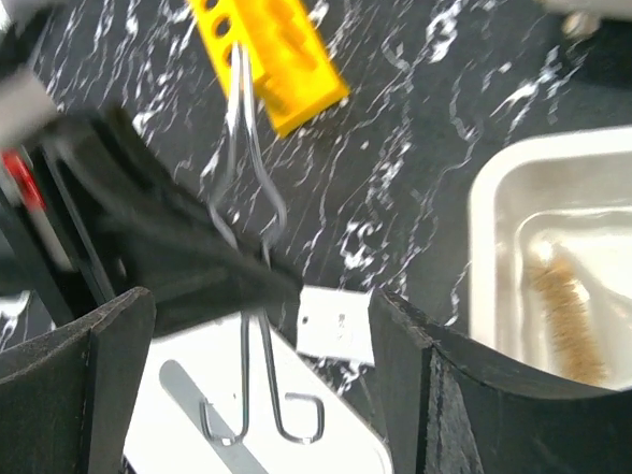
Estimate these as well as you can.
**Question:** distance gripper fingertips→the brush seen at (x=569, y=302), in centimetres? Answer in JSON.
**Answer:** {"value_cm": 27.1}

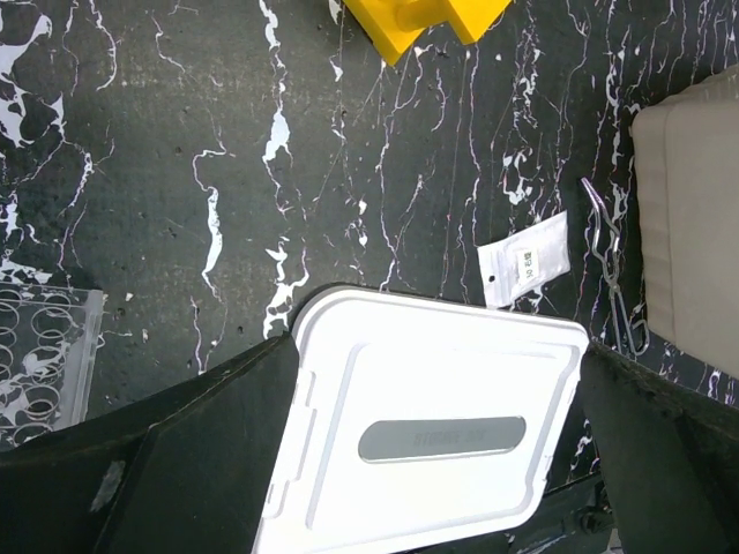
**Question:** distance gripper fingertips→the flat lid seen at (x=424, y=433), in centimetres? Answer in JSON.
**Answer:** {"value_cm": 26.3}

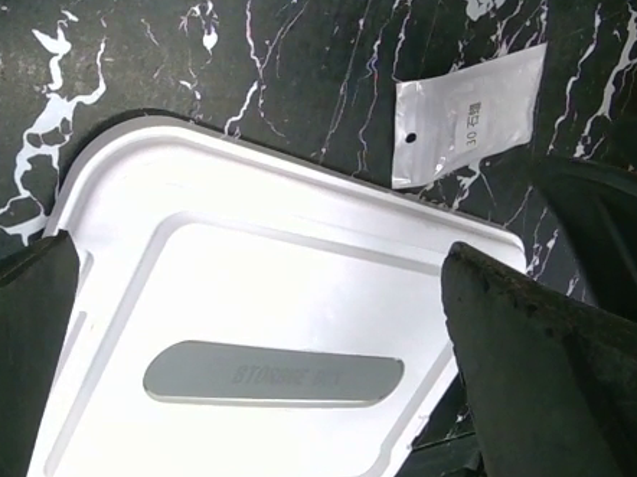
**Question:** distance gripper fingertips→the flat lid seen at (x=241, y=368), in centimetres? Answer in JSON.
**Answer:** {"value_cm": 17.5}

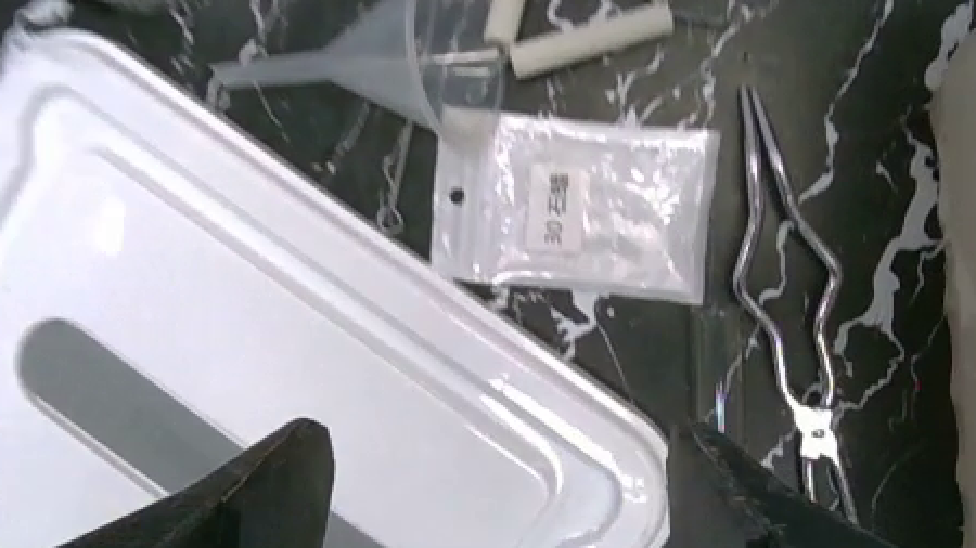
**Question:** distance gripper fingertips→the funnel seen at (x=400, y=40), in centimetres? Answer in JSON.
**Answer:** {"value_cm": 20.0}

